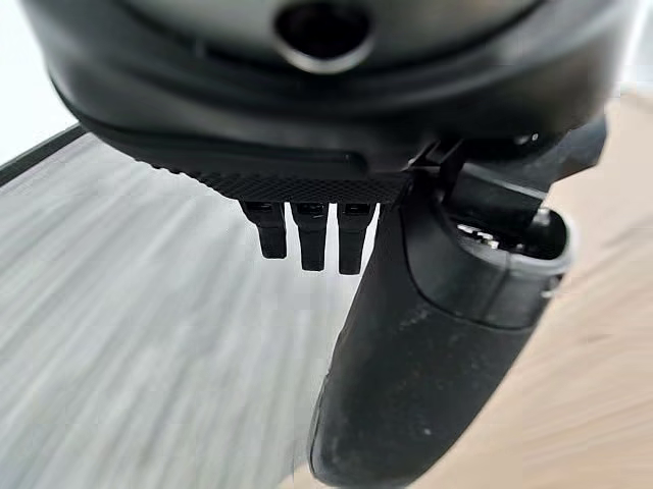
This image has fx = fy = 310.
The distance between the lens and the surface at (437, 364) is 71 mm.
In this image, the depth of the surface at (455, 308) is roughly 66 mm.
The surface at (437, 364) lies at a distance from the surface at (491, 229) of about 33 mm.
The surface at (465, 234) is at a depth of 67 mm.
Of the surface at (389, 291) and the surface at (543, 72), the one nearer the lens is the surface at (543, 72).
